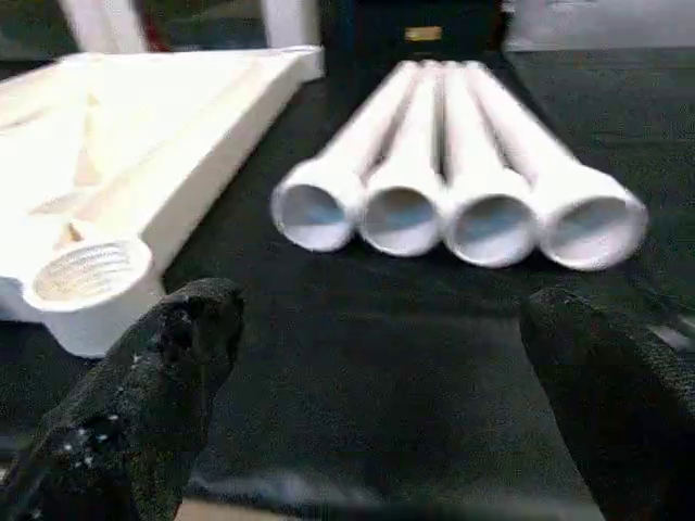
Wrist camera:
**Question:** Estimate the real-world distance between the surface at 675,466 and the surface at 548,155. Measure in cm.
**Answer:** 27.9 cm.

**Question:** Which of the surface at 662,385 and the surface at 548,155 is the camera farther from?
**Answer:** The surface at 548,155.

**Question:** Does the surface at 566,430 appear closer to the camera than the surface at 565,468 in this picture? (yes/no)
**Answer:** Yes.

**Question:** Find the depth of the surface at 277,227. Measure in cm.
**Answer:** 32.5 cm.

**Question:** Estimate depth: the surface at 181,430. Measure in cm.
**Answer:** 7.2 cm.

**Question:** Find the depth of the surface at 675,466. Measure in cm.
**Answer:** 6.3 cm.

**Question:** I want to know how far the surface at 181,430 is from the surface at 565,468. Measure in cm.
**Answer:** 16.4 cm.

